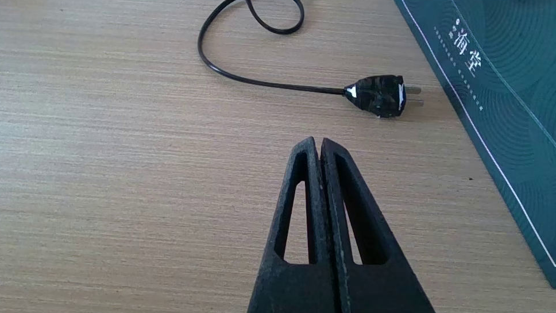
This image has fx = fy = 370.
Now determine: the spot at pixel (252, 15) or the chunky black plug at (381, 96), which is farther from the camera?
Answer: Looks like the spot at pixel (252, 15).
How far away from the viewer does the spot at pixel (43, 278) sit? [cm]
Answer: Looks like 21.5 centimetres.
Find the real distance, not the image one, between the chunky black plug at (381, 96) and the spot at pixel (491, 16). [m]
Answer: Around 0.083 metres.
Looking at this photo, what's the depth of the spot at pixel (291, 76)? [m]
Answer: 0.300 metres from the camera.
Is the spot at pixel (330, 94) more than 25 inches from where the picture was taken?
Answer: nope
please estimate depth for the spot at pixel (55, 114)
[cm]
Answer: It's roughly 27.9 centimetres from the lens.
